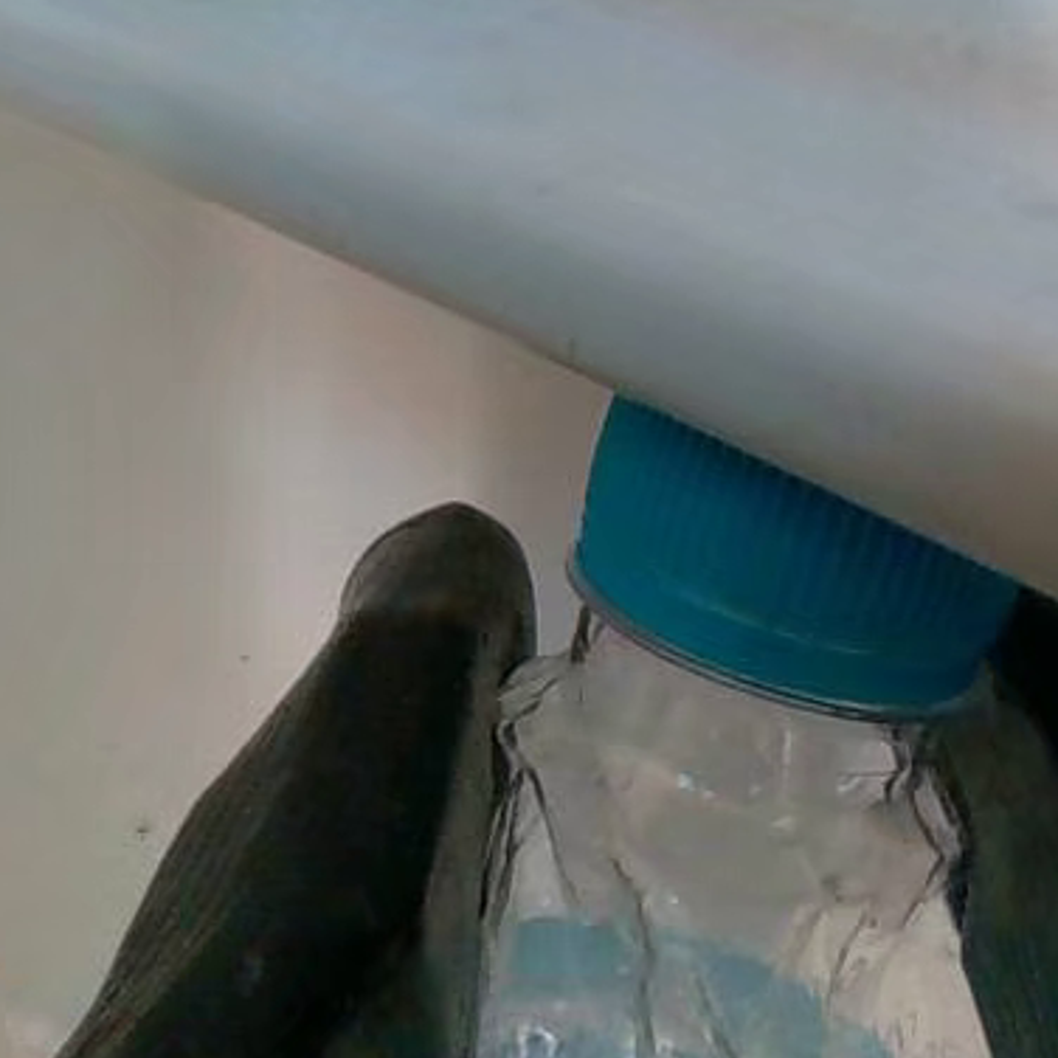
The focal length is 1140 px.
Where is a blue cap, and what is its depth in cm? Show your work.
Position in the image: (786, 569)
Opposite edges: (587, 499), (974, 680)
Apparent span = sqrt((974 - 587)^2 + (680 - 499)^2) = 427 px
Actual span ≈ 2.8 cm
Distance from the camera = focal length * actual span / apparent span = 1140 * 2.8 / 427 = 7.5 cm
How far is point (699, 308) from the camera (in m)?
0.07
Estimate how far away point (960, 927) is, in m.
0.08
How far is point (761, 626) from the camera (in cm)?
7.1
